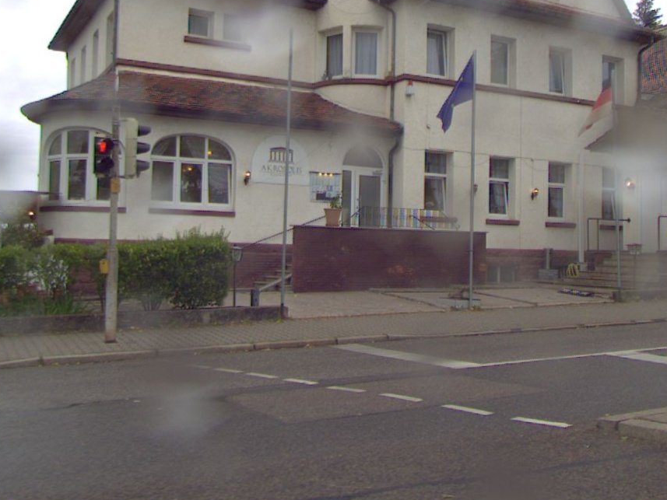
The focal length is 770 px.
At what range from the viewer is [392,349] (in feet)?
34.1

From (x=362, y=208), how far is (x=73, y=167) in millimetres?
7997

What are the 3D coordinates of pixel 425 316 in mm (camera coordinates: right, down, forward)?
(1704, 1177, 14441)

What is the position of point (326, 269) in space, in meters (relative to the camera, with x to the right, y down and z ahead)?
(-0.18, 0.45, 18.52)

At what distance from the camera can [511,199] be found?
2328cm

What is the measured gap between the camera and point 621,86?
1004 inches

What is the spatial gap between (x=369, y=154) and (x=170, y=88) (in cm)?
588

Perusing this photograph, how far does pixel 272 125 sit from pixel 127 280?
8090 millimetres

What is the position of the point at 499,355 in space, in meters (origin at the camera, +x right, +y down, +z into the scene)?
(2.05, 1.26, 9.70)

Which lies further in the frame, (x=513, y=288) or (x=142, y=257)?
(x=513, y=288)

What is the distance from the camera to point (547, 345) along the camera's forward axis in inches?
418

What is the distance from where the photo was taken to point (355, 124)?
68.5 ft

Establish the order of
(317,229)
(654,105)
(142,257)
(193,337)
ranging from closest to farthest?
(193,337) → (142,257) → (317,229) → (654,105)

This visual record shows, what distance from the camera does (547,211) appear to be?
24356mm

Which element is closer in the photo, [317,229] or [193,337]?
[193,337]

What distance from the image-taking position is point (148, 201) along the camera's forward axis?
60.6 ft

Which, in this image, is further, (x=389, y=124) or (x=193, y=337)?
(x=389, y=124)

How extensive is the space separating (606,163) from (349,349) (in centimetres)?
1820

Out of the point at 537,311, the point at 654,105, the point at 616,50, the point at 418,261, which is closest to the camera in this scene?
the point at 537,311

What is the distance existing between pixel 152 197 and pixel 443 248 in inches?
297

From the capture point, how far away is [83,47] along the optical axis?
24.0 meters

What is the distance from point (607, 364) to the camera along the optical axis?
350 inches

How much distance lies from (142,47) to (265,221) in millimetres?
5618
